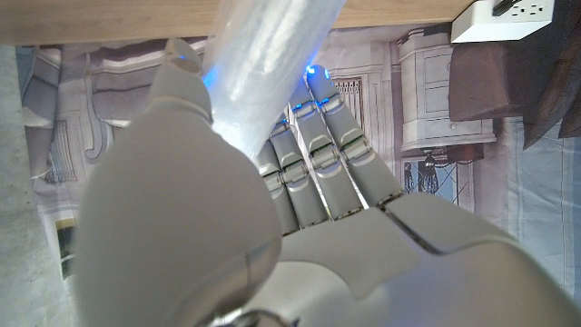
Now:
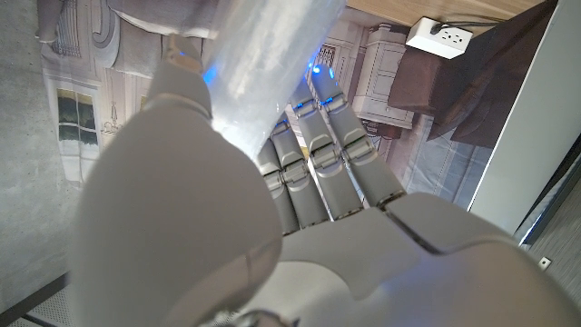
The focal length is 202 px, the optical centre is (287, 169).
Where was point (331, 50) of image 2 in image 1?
[357, 80]
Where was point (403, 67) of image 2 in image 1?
[457, 70]
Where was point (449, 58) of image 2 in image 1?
[520, 38]
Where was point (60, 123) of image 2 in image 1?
[62, 260]
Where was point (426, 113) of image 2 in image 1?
[509, 115]
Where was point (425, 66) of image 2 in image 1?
[486, 60]
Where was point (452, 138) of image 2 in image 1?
[561, 135]
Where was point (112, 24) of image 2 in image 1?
[104, 135]
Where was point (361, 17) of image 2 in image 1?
[383, 33]
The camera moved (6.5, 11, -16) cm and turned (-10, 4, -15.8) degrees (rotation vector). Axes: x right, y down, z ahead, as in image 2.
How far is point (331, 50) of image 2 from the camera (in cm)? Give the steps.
In image 1: (357, 80)
Lens distortion: small, but non-square pixels can throw off triangulation
Estimated depth ≈ 65.8 cm
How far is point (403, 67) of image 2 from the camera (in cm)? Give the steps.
In image 1: (457, 70)
Lens distortion: small, but non-square pixels can throw off triangulation
Estimated depth ≈ 64.9 cm
